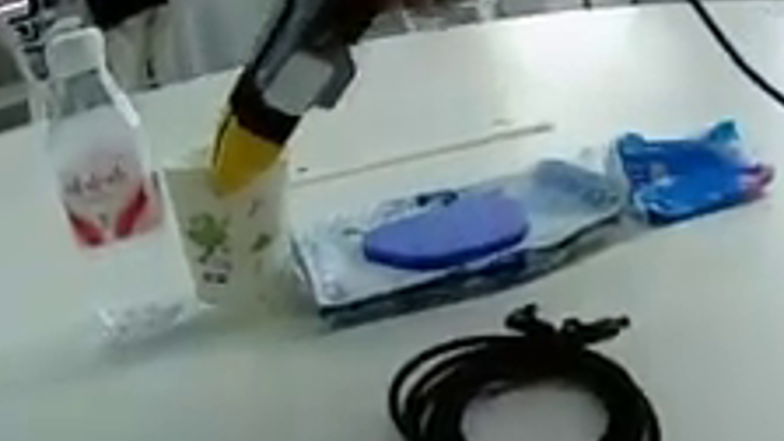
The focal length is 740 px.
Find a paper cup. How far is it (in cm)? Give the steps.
Pixel: (229, 232)
Opposite edges: (176, 229), (285, 229)
Apparent size = 285 - 176 = 109 px
Physical size ~ 6.0 cm
Distance from the camera = focal length * physical size / apparent size = 740 * 6.0 / 109 = 40.7 cm
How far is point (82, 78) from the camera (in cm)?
34.5
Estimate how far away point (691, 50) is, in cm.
89.5
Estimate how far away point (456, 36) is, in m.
1.096
